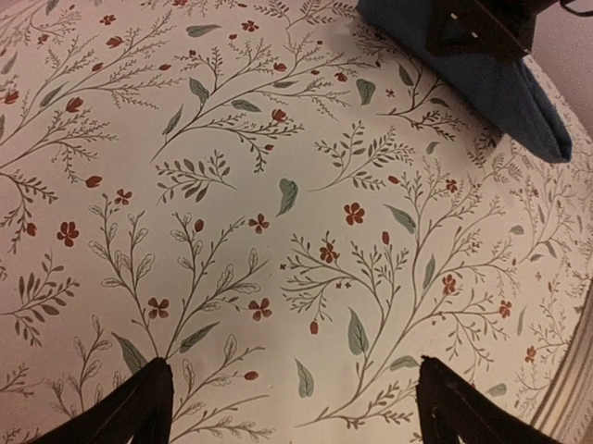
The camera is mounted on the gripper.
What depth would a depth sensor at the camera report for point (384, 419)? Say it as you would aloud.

eighteen centimetres

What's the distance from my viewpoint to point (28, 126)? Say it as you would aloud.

eighteen centimetres

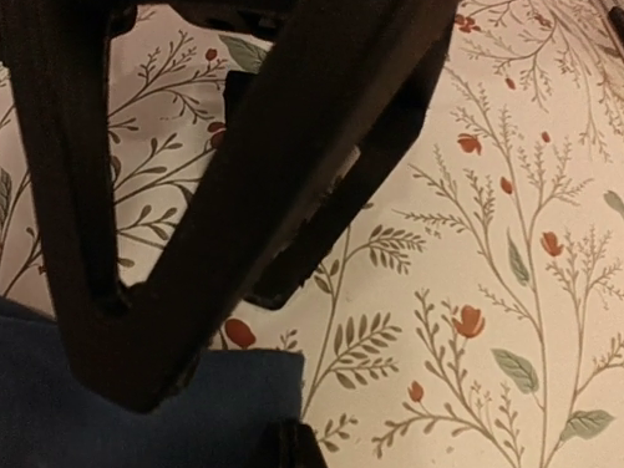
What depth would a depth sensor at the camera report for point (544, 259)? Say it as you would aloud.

sixteen centimetres

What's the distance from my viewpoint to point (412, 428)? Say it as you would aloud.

twelve centimetres

